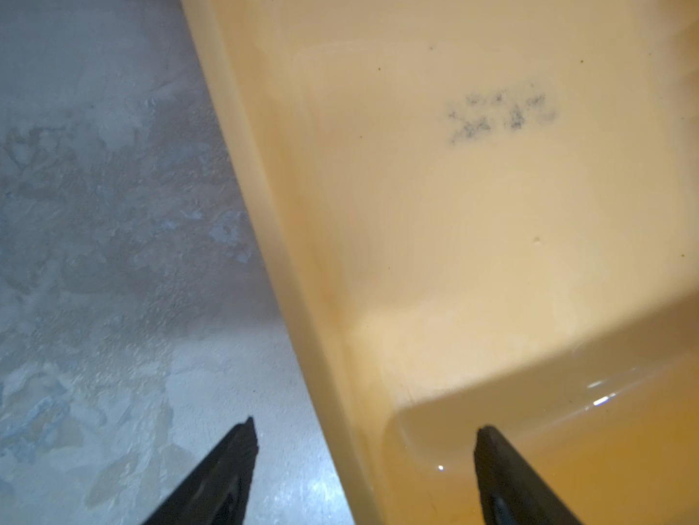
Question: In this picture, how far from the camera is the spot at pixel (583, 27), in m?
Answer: ~0.163 m.

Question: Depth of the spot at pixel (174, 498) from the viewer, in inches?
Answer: ~2.7 in.

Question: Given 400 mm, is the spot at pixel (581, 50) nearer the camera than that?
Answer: Yep.

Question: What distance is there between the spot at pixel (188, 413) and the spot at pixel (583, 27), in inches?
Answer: ~10.6 in.

